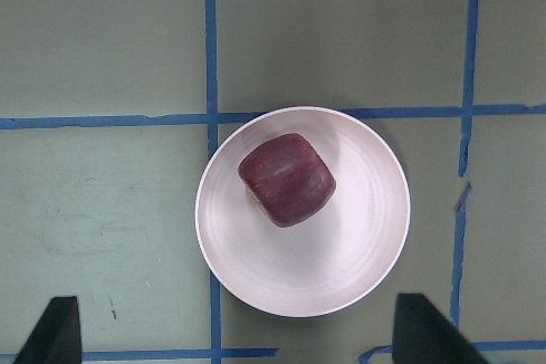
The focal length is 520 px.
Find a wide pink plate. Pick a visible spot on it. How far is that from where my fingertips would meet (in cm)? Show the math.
Where the fingertips would meet: at (235, 309), depth ≈ 15.9 cm
Wide pink plate: at (308, 268), depth ≈ 50.5 cm
Forward = object depth - fingertip depth = 50.5 - 15.9 = 34.6 cm
Right of the fingertips ≈ 9.6 cm
Down from the fingertips ≈ 4.5 cm
Total distance = √(forward² + right² + down²) = √(34.6² + 9.6² + 4.5²) = 36.2 cm
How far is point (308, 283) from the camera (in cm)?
50.5
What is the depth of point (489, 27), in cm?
47.5
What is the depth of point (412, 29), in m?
0.476
